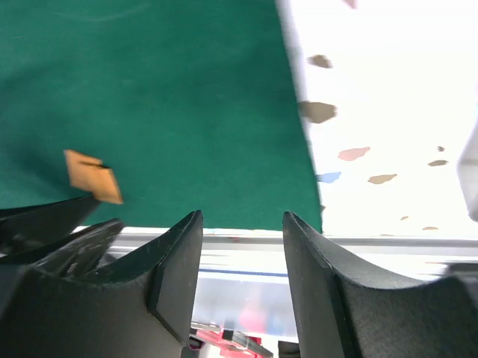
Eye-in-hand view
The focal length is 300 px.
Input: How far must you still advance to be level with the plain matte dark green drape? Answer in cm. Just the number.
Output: 5.3
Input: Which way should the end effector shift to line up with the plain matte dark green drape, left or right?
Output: left
